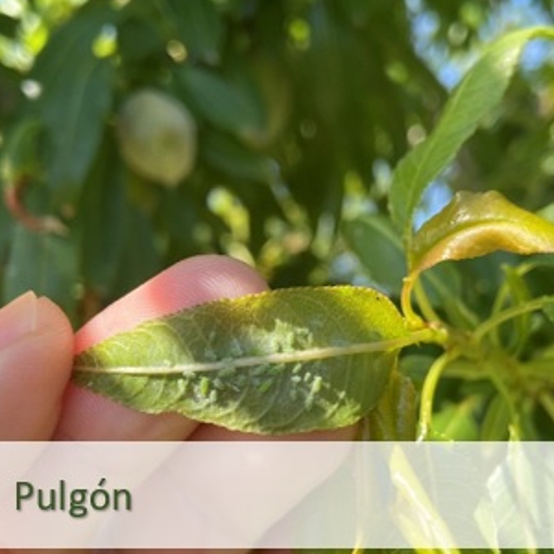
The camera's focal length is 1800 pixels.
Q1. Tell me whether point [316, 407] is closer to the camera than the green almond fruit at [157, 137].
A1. yes

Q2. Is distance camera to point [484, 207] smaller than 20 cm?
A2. no

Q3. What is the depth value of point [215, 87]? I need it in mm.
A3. I'd say 605 mm.

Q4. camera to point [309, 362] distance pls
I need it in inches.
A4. It's about 14.8 in away.

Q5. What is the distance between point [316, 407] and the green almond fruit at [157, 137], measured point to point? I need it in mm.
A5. Roughly 225 mm in a straight line.

